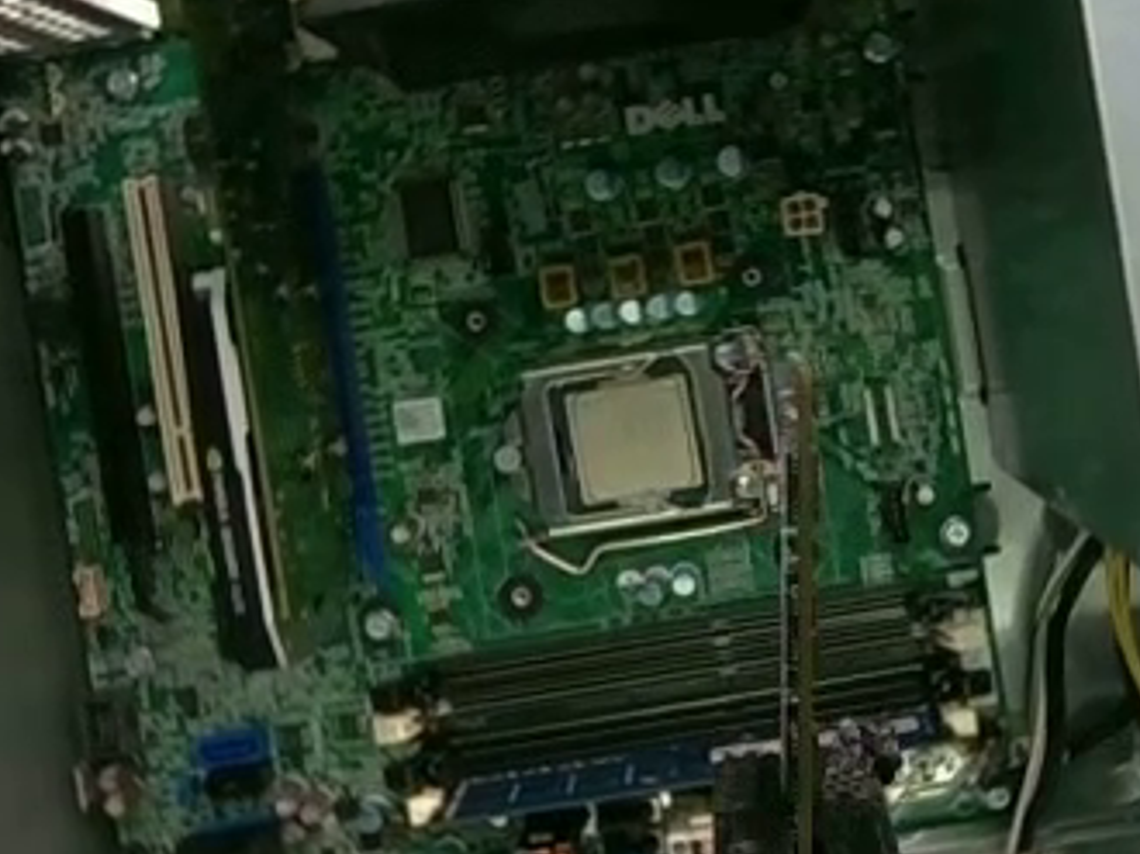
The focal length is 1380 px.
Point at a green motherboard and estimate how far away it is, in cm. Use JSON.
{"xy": [412, 371], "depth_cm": 36.9}
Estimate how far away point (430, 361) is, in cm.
36.9
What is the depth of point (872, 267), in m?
0.369
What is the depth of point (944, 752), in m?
0.364
